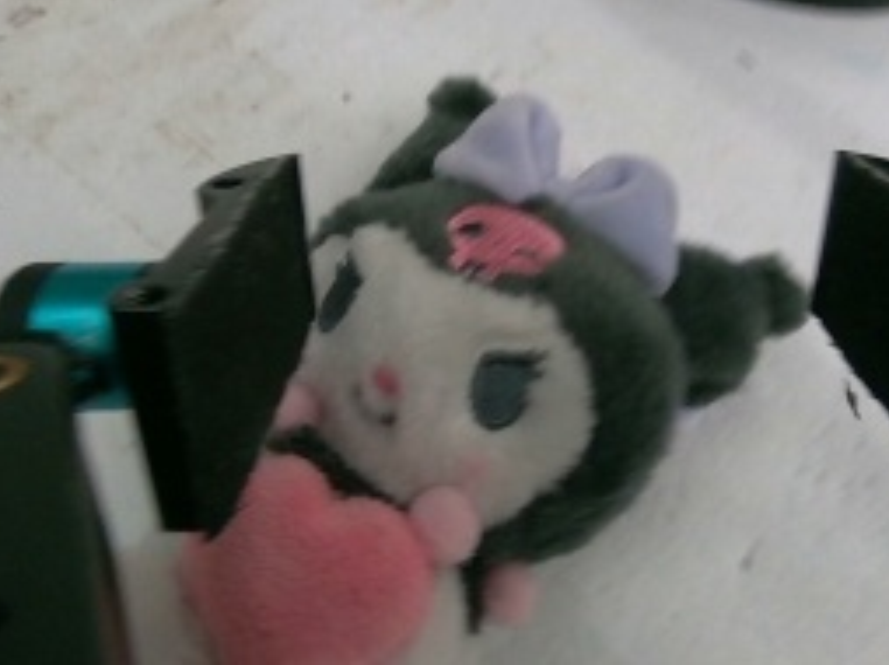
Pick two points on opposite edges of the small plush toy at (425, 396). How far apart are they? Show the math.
True span ≈ 5.5 cm
Opposite edges: (320, 306), (588, 537)
Span in pixels = √((588 - 320)² + (537 - 306)²) = 354 px
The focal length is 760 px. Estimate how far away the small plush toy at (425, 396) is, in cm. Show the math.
Distance from the camera = focal length × true span / span in pixels = 760 × 5.5 / 354 = 11.8 cm
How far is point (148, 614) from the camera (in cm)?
12.7
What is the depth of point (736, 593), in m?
0.143
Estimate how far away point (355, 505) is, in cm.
11.4
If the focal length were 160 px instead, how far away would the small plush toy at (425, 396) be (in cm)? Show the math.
Distance from the camera = focal length × true span / span in pixels = 160 × 5.5 / 354 = 2.5 cm
